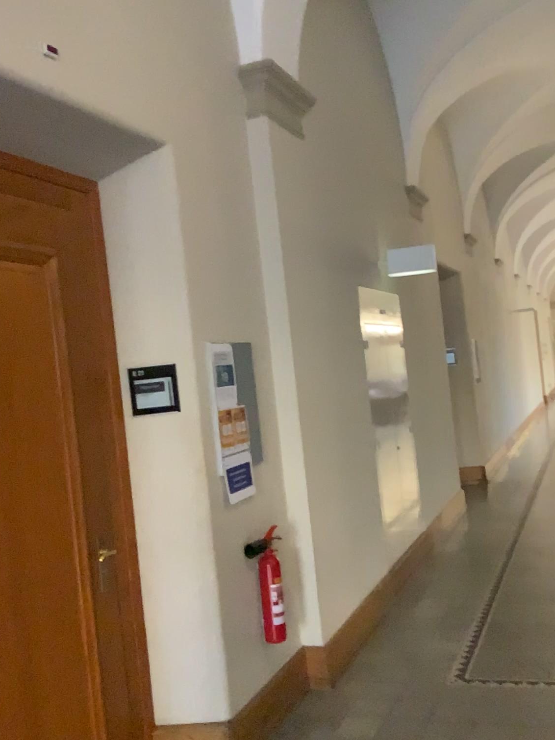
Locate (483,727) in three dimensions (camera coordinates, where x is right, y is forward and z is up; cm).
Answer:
(90, 337, -156)

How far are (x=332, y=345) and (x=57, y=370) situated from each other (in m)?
2.10

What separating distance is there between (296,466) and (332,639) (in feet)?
3.16

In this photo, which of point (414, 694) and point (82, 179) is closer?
point (82, 179)

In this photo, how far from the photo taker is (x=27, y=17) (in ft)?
8.26

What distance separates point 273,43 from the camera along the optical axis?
4.19m

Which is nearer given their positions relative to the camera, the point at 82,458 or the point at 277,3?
the point at 82,458

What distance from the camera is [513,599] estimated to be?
4.93m

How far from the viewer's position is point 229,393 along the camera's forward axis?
3562mm

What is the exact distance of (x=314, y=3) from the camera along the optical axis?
490cm

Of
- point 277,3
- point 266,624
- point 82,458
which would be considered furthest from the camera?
point 277,3

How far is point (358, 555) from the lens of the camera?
4.73m

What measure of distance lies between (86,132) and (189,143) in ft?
2.18

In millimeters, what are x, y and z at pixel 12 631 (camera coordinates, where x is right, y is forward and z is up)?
(-884, 2636, -876)

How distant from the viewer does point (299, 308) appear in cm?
431

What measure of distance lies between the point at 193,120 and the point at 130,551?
1.93 meters

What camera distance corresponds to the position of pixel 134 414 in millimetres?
3346

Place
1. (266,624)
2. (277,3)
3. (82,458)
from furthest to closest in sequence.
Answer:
(277,3)
(266,624)
(82,458)

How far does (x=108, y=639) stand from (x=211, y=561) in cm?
51

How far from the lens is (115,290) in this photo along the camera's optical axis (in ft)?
11.0

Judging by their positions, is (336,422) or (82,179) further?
(336,422)

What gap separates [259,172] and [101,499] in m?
1.89

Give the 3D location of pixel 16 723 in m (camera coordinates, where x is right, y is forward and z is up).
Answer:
(-0.86, 2.62, -1.17)
